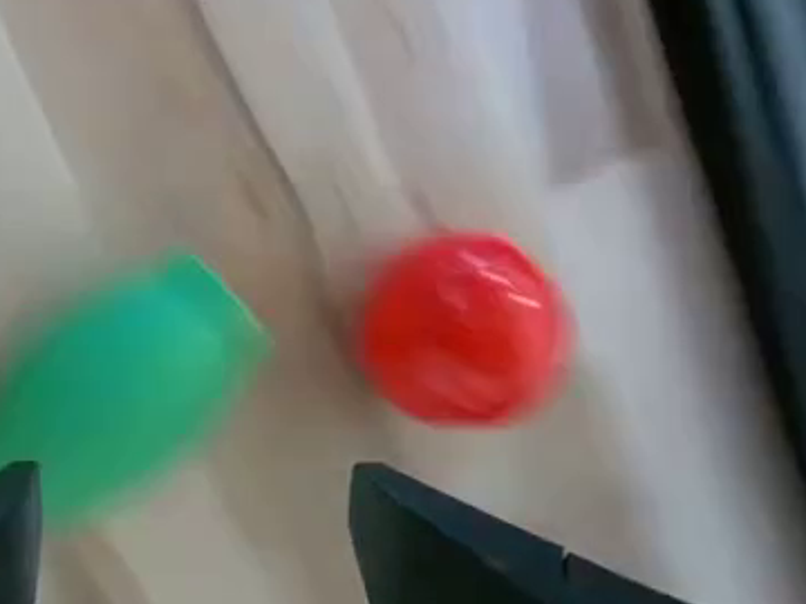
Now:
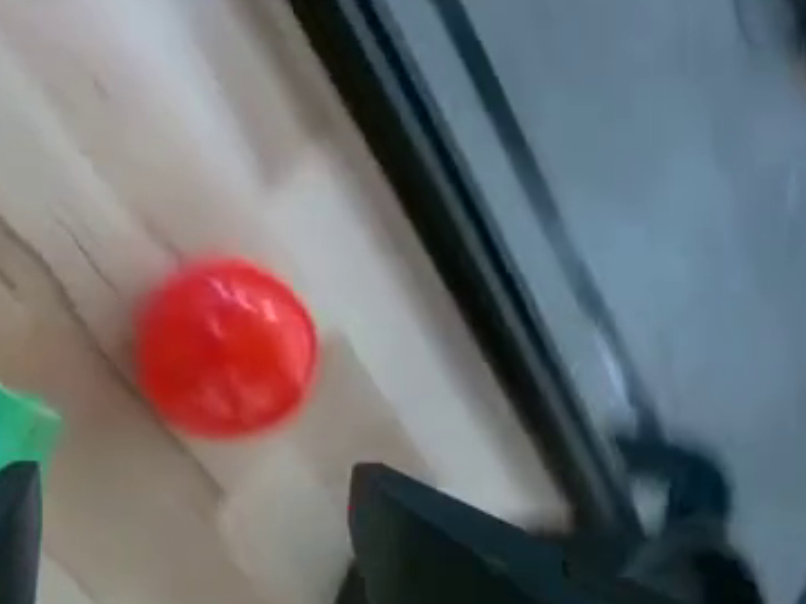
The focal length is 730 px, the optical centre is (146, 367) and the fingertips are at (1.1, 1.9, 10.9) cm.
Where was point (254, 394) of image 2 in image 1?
[473, 379]
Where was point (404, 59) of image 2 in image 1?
[779, 89]
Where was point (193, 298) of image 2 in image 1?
[439, 264]
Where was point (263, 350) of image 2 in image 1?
[499, 327]
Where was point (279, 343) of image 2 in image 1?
[520, 325]
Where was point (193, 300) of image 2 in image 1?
[438, 266]
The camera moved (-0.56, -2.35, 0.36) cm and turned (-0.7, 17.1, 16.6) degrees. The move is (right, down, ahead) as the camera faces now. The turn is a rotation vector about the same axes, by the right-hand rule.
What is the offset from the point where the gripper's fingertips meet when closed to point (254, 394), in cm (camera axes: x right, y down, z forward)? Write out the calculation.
Match in image 1: (473, 379)
Lens distortion: small
Without the rotation = (473, 379) rotated by (0.7, -17.1, -16.6) degrees = (228, 313)
Shift in y = 313 - 394 = -81 px
Pixels from centre = 313 - 367 = -54 px
Depth = (focal length · move down - pixels from centre · move ahead) / shift = (730 · (-2.35) - (-54) · 0.36) / (-81) = (-1715.5 - (-19.44)) / (-81) = -1696.06 / (-81) = 20.9 cm
Right of the camera = (x - centre x) · depth / focal length = (254 - 146) · 20.9 / 730 = 3.1 cm
Down from the camera = (y - centre y) · depth / focal length = (394 - 367) · 20.9 / 730 = 0.8 cm
Offset = (right, down, depth) - fingertips = (3.1, 0.8, 20.9) - (1.1, 1.9, 10.9) = (2.0, -1.1, 10.0) cm
Is that point where the fingertips would close? no
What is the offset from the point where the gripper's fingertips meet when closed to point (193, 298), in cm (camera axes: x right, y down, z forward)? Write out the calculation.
Match in image 1: (439, 264)
Lens distortion: small
Without the rotation = (439, 264) rotated by (0.7, -17.1, -16.6) degrees = (171, 217)
Shift in y = 217 - 298 = -81 px
Pixels from centre = 217 - 367 = -150 px
Depth = (focal length · move down - pixels from centre · move ahead) / shift = (730 · (-2.35) - (-150) · 0.36) / (-81) = (-1715.5 - (-54)) / (-81) = -1661.5 / (-81) = 20.5 cm
Right of the camera = (x - centre x) · depth / focal length = (193 - 146) · 20.5 / 730 = 1.3 cm
Down from the camera = (y - centre y) · depth / focal length = (298 - 367) · 20.5 / 730 = -1.9 cm
Offset = (right, down, depth) - fingertips = (1.3, -1.9, 20.5) - (1.1, 1.9, 10.9) = (0.2, -3.8, 9.6) cm
Is that point where the fingertips would close? no
